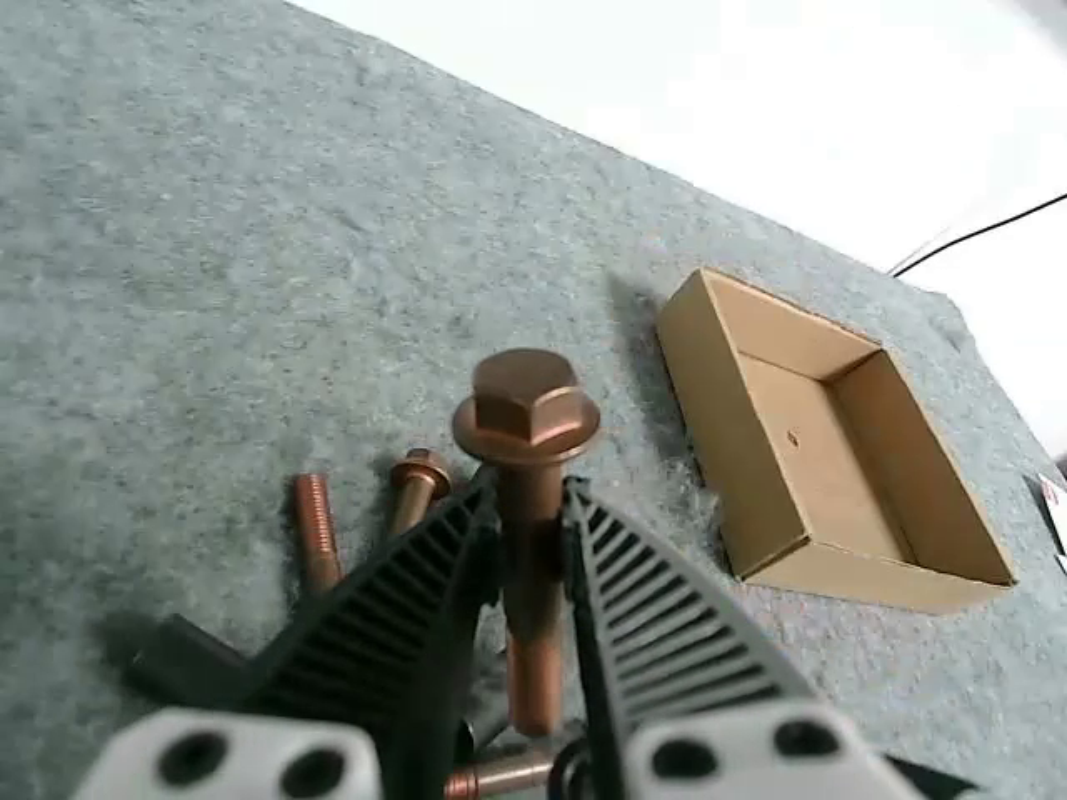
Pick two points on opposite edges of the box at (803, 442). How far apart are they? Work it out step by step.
Real span ≈ 18.2 cm
Endpoints: (706, 268), (895, 606)
Span in pixels = √((895 − 706)² + (606 − 268)²) = 387 px
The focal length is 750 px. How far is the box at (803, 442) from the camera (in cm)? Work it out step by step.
Depth = focal length × real span / span in pixels = 750 × 18.2 / 387 = 35.3 cm
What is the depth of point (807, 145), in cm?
58.2
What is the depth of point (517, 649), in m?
0.14
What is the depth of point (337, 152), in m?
0.35
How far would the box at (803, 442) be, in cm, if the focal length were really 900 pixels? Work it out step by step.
Depth = focal length × real span / span in pixels = 900 × 18.2 / 387 = 42.3 cm
